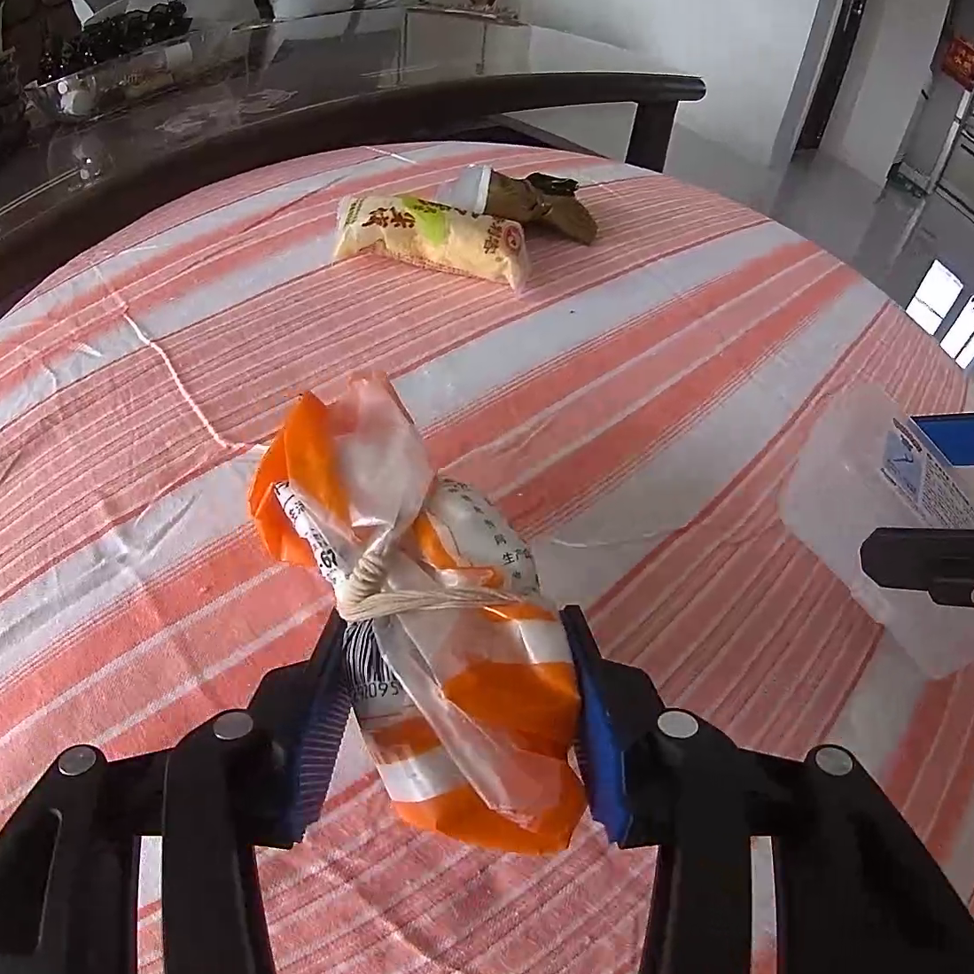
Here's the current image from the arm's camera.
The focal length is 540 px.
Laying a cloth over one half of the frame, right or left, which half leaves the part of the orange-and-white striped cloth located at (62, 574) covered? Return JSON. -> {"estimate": "left"}
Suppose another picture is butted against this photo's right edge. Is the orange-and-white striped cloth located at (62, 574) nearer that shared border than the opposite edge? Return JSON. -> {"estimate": "no"}
